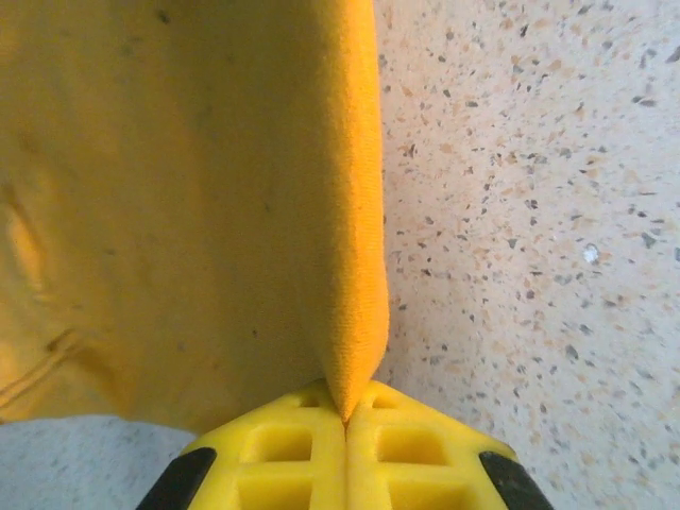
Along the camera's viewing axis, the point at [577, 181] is 4.4 inches out.
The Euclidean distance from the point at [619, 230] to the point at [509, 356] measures 1.9 inches.
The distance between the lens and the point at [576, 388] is 4.8 inches.
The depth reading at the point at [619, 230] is 4.3 inches.
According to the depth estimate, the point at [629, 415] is 4.6 inches from the camera.
